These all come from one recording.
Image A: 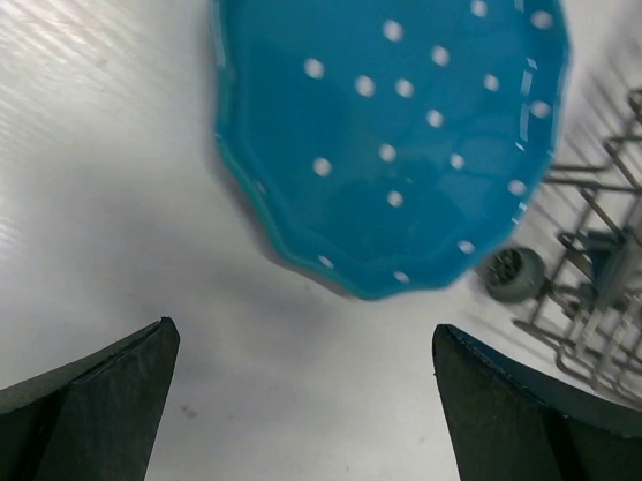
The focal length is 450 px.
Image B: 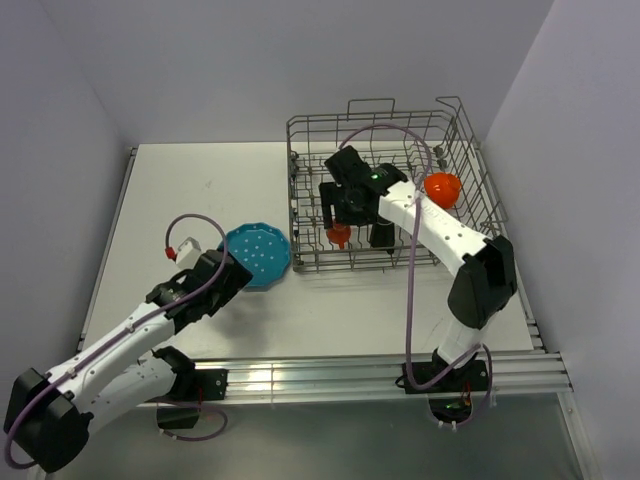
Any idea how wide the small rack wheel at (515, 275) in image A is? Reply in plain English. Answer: Close to 3.5 cm.
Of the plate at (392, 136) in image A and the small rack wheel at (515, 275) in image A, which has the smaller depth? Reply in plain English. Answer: It looks like the plate is nearer.
